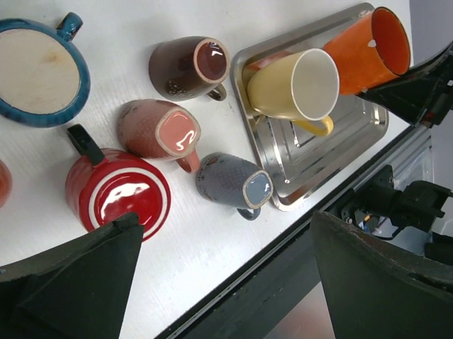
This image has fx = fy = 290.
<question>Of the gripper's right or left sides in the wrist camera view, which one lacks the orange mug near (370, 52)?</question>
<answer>Left.</answer>
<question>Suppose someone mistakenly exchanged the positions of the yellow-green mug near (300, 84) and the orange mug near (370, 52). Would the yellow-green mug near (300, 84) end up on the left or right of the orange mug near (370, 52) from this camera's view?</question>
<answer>Right.</answer>
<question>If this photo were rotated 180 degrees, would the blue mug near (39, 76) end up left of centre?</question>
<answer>No.</answer>
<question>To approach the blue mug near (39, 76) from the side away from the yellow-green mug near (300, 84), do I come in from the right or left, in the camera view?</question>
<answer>Left.</answer>
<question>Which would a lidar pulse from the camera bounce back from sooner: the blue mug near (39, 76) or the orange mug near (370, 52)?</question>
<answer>The blue mug.</answer>
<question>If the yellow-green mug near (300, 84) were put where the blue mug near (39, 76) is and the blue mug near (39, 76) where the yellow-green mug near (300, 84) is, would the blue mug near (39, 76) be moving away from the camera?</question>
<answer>Yes.</answer>
